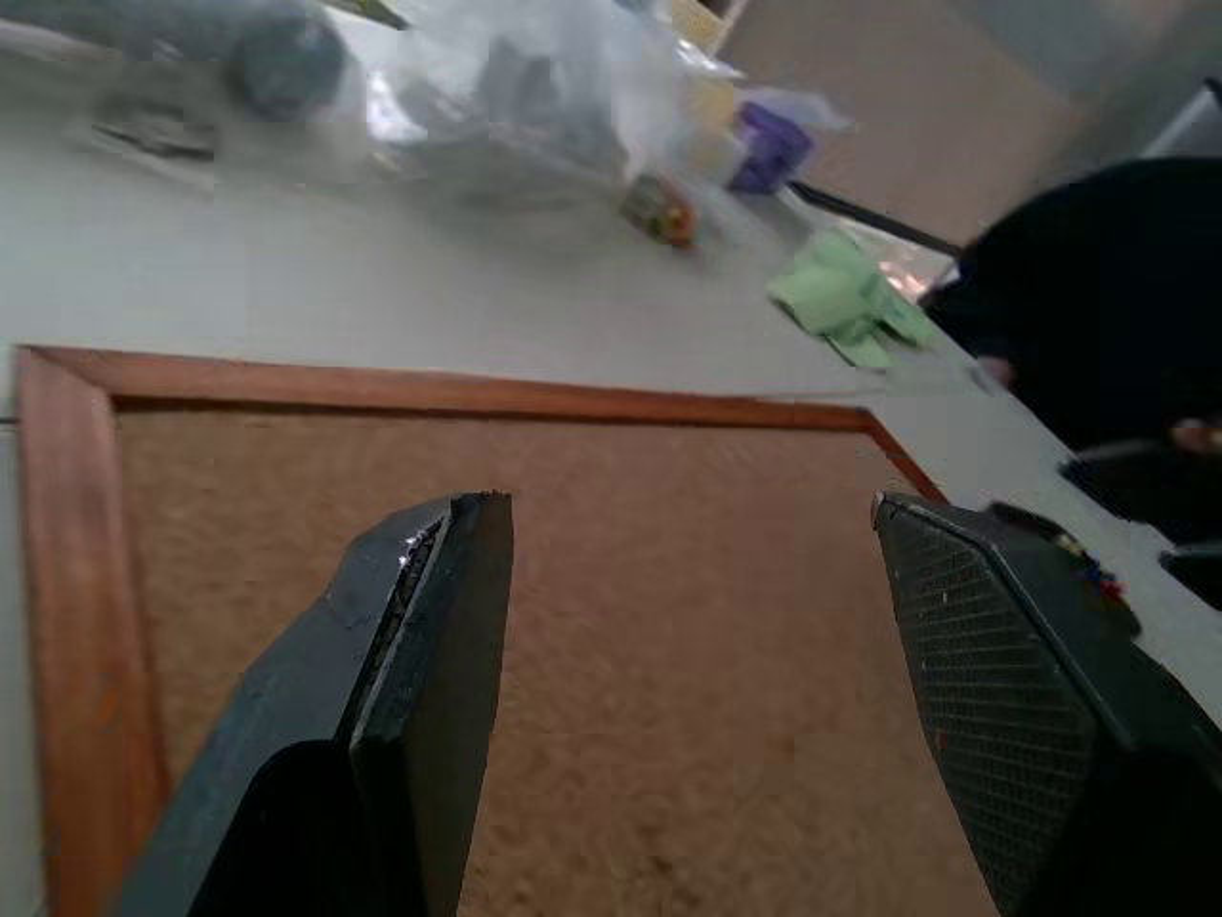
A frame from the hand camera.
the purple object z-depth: 62 centimetres
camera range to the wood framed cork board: 23 centimetres
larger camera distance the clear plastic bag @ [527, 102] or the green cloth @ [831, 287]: the green cloth
